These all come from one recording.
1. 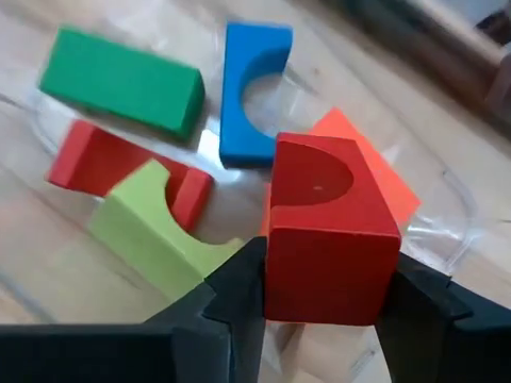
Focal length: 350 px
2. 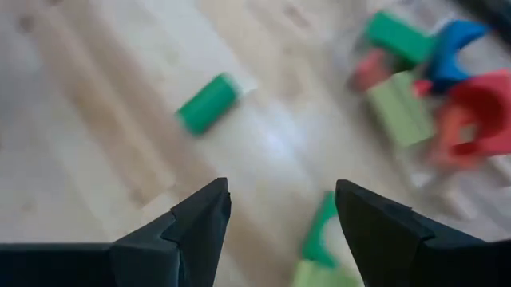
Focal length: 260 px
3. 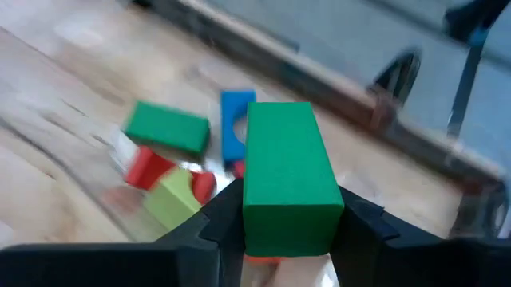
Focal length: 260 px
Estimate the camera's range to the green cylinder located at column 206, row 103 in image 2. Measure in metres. 0.246m.
